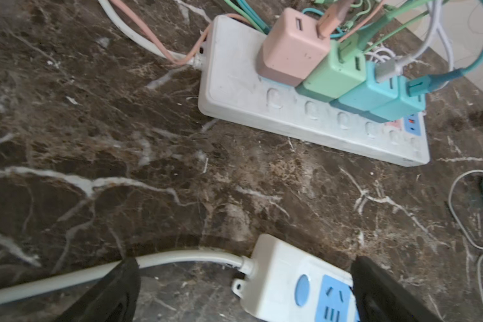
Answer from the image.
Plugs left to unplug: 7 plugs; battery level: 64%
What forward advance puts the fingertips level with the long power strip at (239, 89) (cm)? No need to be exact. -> 11 cm
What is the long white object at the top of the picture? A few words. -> A power strip with chargers
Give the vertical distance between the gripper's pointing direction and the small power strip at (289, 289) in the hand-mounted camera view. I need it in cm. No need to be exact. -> down: 7 cm
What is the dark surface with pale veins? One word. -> Tabletop
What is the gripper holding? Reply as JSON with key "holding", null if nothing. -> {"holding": null}
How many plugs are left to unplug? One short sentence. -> There are 7 plugs left to unplug.
